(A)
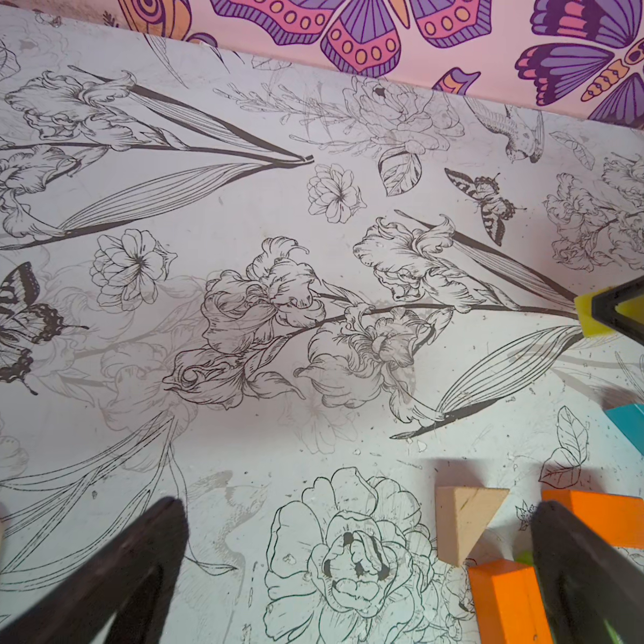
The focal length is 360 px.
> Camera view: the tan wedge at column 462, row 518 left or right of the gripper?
Right.
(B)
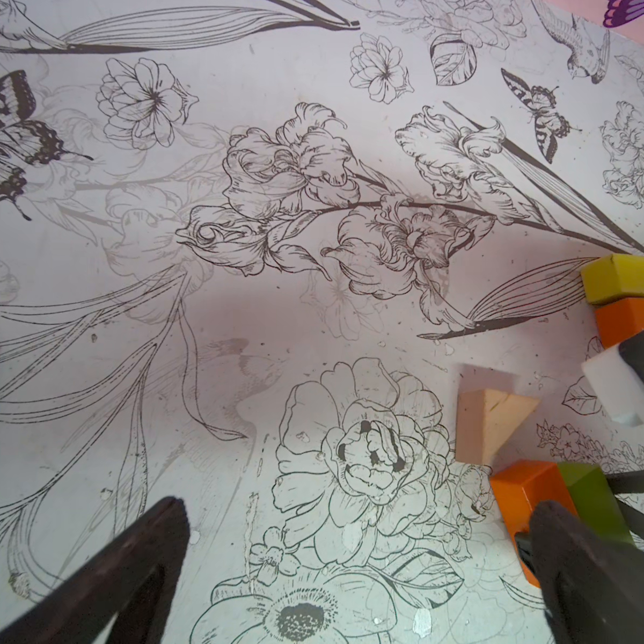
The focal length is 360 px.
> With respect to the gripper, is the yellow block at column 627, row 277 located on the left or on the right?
Right.
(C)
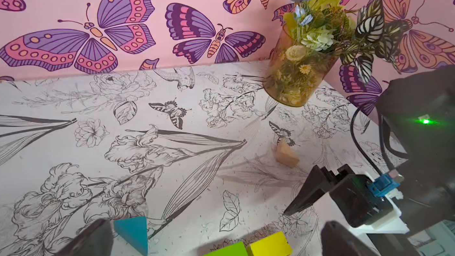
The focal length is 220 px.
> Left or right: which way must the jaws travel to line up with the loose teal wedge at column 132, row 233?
Left.
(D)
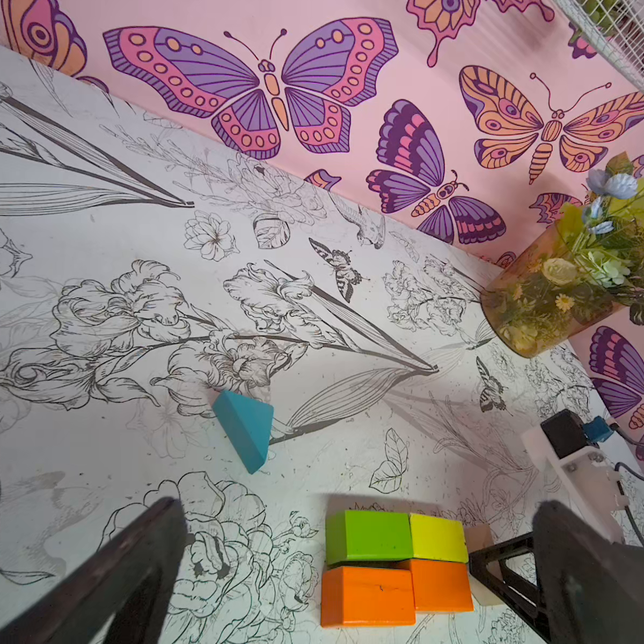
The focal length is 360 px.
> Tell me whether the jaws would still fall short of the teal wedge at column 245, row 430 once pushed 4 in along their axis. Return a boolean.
True
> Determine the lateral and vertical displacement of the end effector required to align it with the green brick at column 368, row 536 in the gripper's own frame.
Right by 0 in / down by 7 in.
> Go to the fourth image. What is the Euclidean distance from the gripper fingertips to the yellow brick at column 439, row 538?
10 in.
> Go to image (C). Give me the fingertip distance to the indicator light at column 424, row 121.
8 in.
